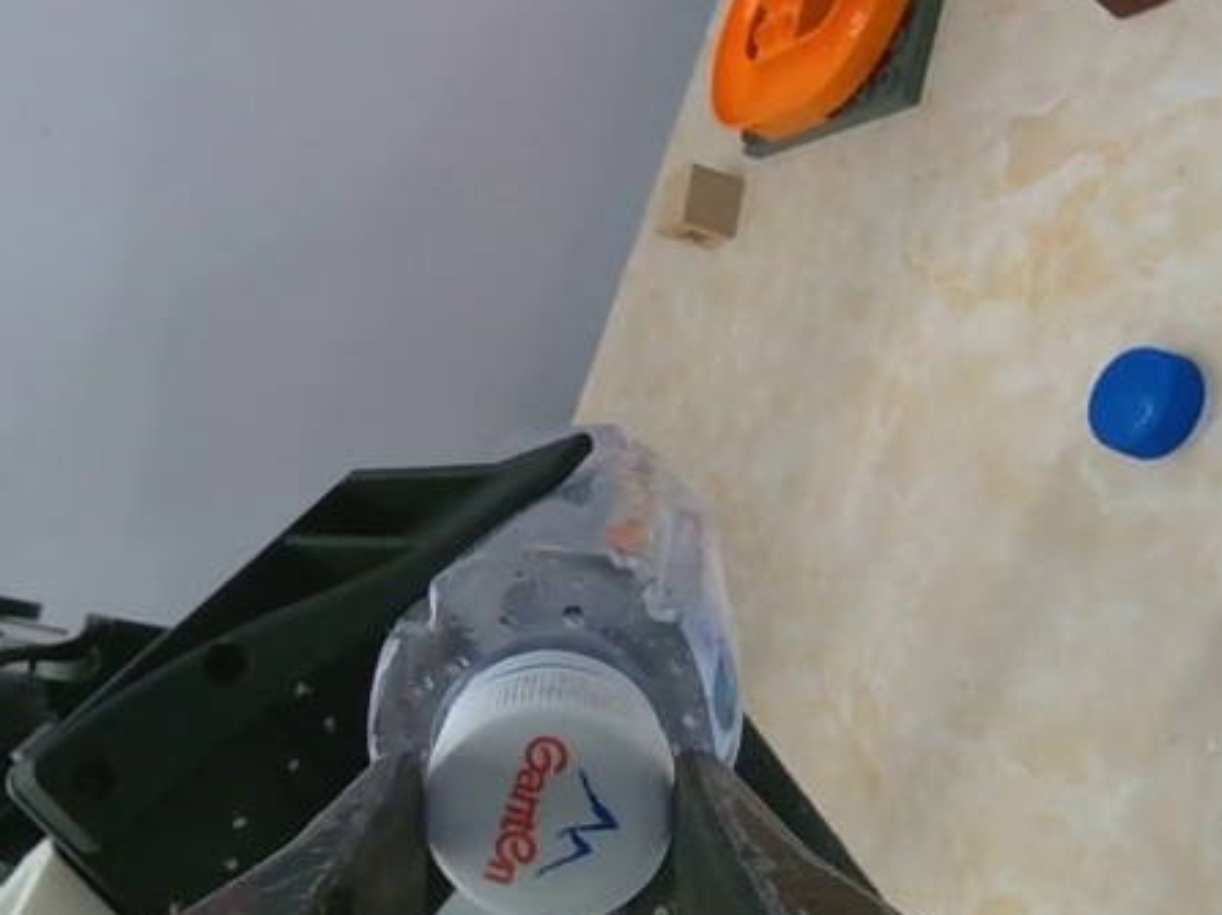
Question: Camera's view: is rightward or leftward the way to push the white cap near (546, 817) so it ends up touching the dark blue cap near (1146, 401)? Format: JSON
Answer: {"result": "rightward"}

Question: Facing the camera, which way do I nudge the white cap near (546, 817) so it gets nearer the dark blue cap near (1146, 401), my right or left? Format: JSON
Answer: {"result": "left"}

